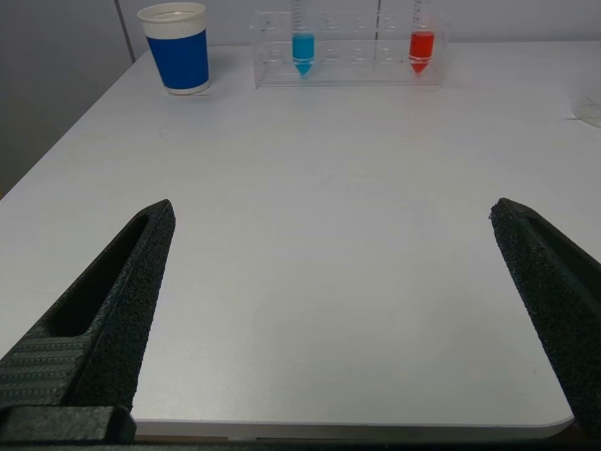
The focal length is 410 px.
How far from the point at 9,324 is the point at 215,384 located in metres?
0.148

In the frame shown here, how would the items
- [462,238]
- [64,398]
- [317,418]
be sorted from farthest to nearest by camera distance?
1. [462,238]
2. [317,418]
3. [64,398]

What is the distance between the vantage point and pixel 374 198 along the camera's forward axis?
34.1 cm

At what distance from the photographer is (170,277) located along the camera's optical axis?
28.4 centimetres

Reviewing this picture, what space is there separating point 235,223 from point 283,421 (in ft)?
0.528

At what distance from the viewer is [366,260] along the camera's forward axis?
0.287 m

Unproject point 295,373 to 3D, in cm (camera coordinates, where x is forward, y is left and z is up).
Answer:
(22.6, 0.3, -8.2)

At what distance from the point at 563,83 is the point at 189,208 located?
1.613ft

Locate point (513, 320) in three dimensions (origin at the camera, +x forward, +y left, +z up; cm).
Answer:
(24.5, -13.0, -5.8)

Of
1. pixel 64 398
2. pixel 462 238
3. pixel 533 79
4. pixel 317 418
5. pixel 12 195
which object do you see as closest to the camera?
pixel 64 398

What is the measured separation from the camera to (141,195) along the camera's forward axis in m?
0.356

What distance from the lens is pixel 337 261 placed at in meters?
0.288

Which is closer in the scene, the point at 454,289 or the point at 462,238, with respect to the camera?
the point at 454,289

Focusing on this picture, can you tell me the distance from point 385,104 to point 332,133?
9.6 cm

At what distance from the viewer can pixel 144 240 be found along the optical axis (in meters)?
0.098

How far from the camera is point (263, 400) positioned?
0.215m

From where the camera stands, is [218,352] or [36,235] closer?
[218,352]

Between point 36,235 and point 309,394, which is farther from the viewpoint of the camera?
point 36,235

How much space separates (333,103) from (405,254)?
257mm

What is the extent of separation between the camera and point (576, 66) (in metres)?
0.553

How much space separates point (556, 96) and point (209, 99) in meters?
0.423

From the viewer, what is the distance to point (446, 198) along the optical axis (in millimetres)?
338

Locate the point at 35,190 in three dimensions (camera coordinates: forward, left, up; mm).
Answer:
(370, 243, 32)
